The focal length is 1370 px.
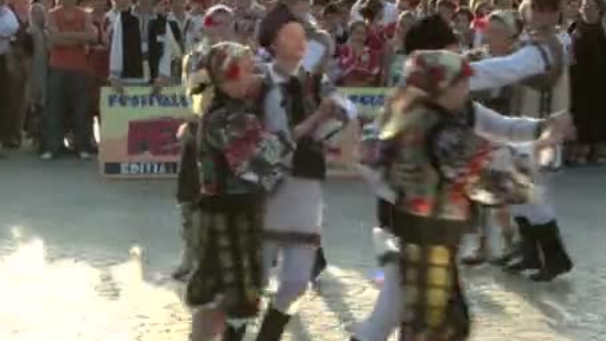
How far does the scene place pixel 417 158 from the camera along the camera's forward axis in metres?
4.87

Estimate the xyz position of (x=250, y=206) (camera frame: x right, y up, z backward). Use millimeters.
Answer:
(-220, -151, -5724)

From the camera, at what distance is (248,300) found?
18.9 feet

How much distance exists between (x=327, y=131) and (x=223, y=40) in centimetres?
142

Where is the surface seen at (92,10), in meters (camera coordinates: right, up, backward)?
(-2.20, 1.68, -14.36)

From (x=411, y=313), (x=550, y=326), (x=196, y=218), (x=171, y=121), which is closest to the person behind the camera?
(x=411, y=313)

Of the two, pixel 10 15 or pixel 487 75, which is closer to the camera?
pixel 487 75

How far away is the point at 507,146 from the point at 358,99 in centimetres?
761

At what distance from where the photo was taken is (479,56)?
27.6 feet

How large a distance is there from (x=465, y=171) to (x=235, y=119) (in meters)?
1.18

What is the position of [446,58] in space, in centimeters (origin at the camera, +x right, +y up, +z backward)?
(52, 40, -493)

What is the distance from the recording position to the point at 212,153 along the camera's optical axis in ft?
18.7

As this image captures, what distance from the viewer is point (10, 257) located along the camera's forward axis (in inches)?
354

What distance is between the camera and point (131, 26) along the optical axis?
1274 centimetres

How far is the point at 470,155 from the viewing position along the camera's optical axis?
4.82 m

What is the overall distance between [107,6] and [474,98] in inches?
281

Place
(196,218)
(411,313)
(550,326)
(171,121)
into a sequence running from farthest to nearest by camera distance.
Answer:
1. (171,121)
2. (550,326)
3. (196,218)
4. (411,313)

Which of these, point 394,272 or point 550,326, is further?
point 550,326

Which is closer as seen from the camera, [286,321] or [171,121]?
[286,321]

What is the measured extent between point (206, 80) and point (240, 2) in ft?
28.2

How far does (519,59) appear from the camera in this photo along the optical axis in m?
7.67

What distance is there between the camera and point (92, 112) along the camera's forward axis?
46.3 feet

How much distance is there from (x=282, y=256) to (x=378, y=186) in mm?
1086
